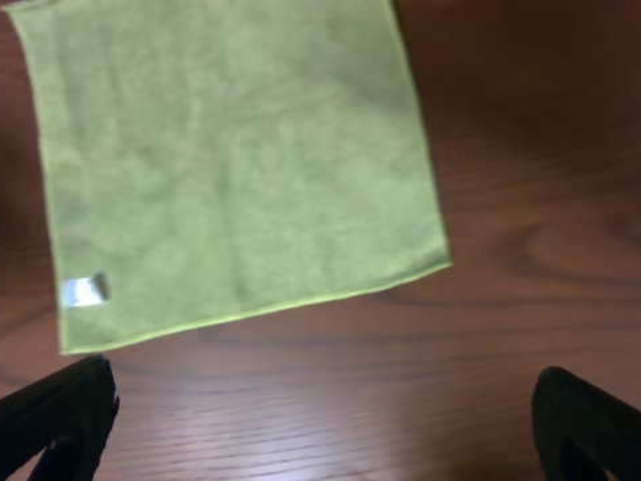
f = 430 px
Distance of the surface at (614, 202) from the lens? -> approx. 0.310 m
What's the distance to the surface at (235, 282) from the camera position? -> approx. 0.330 m
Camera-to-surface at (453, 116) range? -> approx. 0.325 m
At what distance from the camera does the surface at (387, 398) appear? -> approx. 0.314 m
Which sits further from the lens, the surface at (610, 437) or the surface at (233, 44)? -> the surface at (233, 44)
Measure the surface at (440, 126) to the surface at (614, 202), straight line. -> approx. 0.137 m
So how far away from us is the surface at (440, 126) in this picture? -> approx. 0.325 m
